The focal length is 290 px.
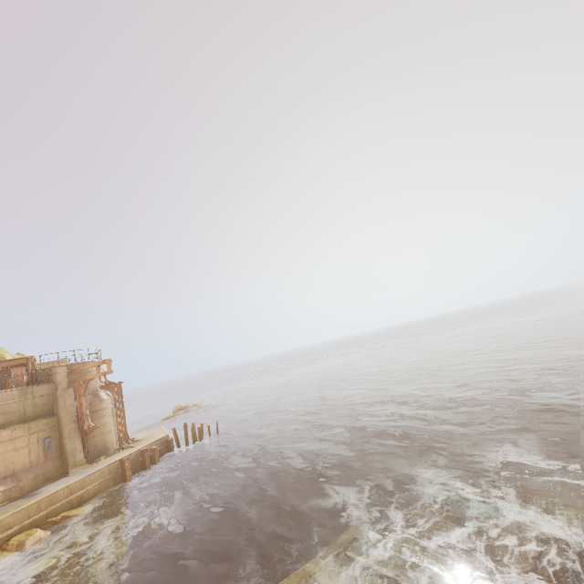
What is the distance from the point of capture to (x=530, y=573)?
660cm

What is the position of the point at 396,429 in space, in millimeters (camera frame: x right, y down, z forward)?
(7005, 9208, 19578)

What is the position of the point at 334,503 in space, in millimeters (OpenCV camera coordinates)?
(1835, 9133, 12625)

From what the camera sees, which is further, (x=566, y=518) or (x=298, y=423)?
(x=298, y=423)

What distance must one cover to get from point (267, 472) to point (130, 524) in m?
7.32

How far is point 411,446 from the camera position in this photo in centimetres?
1638

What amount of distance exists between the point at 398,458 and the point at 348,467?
2.68 m

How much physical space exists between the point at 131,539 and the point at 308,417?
18.0 meters

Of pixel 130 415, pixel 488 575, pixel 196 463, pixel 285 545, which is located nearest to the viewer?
pixel 488 575

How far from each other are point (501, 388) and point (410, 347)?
54106 mm

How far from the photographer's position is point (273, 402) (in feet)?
136

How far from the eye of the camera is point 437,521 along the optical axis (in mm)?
9000

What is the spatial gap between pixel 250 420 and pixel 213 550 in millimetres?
22885

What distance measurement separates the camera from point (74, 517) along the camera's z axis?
50.8ft

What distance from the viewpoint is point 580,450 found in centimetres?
1212

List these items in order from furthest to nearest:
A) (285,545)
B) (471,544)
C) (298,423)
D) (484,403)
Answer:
(298,423) → (484,403) → (285,545) → (471,544)

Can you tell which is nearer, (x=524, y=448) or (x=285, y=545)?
(x=285, y=545)

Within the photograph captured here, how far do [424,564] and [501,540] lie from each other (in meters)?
2.27

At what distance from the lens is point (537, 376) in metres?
23.7

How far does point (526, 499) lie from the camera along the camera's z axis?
9.34 metres

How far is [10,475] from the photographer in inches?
639

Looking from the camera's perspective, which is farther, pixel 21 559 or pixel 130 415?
pixel 130 415

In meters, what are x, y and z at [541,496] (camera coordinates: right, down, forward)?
(8.02, 6.58, 9.38)
